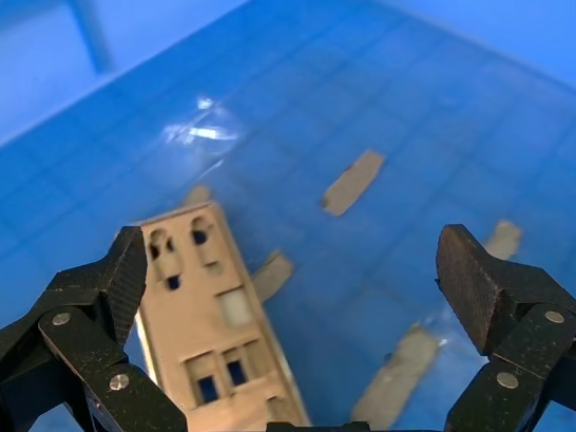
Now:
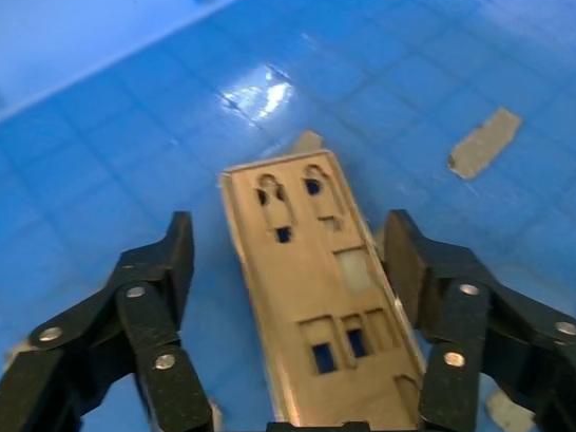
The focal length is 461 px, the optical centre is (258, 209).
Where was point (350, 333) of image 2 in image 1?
[230, 364]
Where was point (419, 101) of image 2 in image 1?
[297, 150]
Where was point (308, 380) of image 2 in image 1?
[194, 411]
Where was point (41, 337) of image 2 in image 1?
on the gripper
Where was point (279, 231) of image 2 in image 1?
[169, 280]
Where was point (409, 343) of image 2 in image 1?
[282, 368]
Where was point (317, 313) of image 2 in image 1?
[201, 350]
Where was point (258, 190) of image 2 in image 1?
[151, 245]
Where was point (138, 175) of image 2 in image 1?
[45, 240]
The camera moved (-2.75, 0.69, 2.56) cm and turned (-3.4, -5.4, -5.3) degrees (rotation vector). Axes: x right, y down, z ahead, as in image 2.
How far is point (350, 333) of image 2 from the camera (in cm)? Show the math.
Match in image 1: (230, 364)
Lens distortion: small
Corrected for the turn = (230, 364) rotated by (3.4, 5.4, 5.3) degrees = (261, 333)
Disparity in x = 261 − 350 = -89 px
Pixels from centre = 261 − 258 = 3 px
Depth = (focal length × move right − pixels from centre × move ahead) / disparity = (461 × (-2.75) − 3 × 2.56) / (-89) = (-1267.75 − 7.68) / (-89) = -1275.43 / (-89) = 14.3 cm
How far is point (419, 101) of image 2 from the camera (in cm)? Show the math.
Match in image 1: (297, 150)
Lens distortion: small
Corrected for the turn = (297, 150) rotated by (3.4, 5.4, 5.3) degrees = (348, 127)
Disparity in x = 348 − 419 = -71 px
Pixels from centre = 348 − 258 = 90 px
Depth = (focal length × move right − pixels from centre × move ahead) / disparity = (461 × (-2.75) − 90 × 2.56) / (-71) = (-1267.75 − 230.4) / (-71) = -1498.15 / (-71) = 21.1 cm
